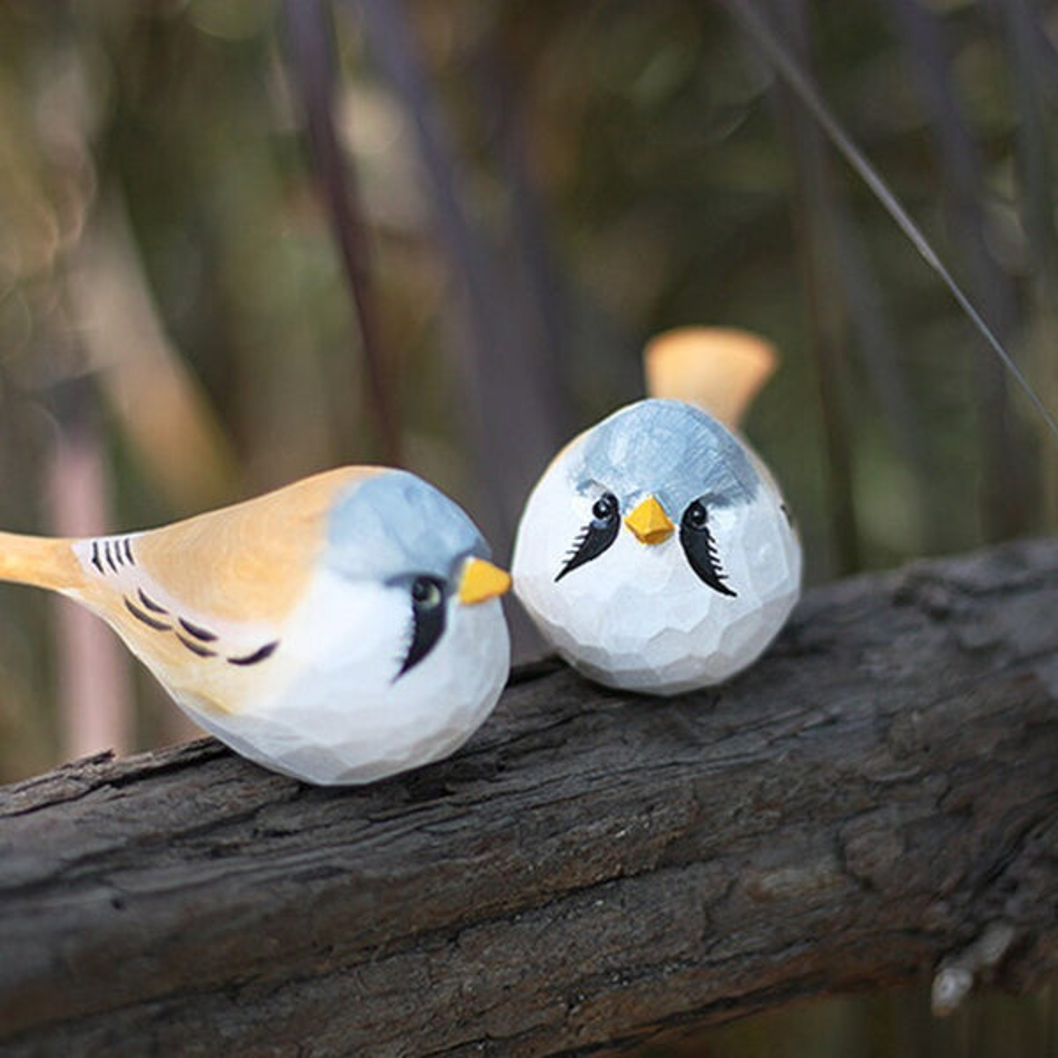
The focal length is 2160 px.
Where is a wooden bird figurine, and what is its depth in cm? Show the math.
Location: (663, 529)
Endpoints: (625, 688), (716, 332)
Span in pixels = sqrt((716 - 625)^2 + (688 - 332)^2) = 367 px
True span: about 6.1 cm
Distance = focal length * true span / span in pixels = 2160 * 6.1 / 367 = 35.9 cm
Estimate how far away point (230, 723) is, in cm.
32.8
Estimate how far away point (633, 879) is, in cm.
34.4
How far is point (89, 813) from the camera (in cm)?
31.8
